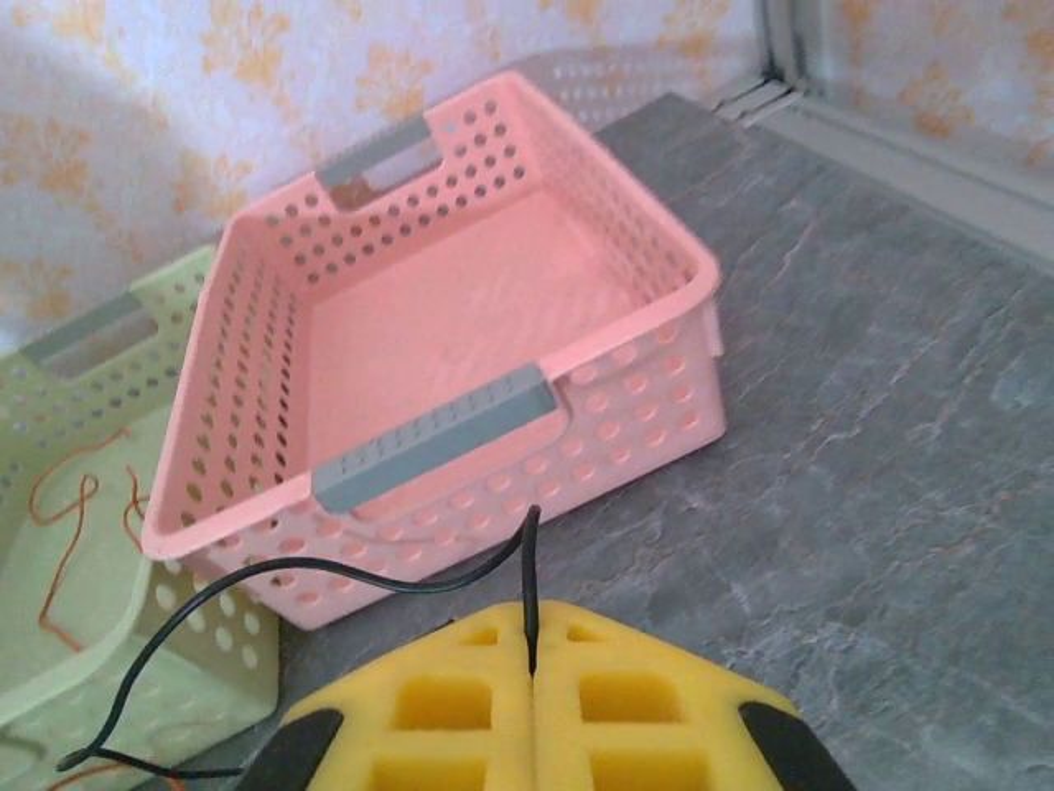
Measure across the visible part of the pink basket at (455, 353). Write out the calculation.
Physical size ≈ 20.7 cm
Edge pixels: (158, 471), (677, 223)
Size in the image = sqrt((677 - 158)^2 + (471 - 223)^2) = 575 px
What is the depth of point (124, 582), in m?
0.33
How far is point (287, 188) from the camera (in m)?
0.42
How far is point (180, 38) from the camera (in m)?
0.38
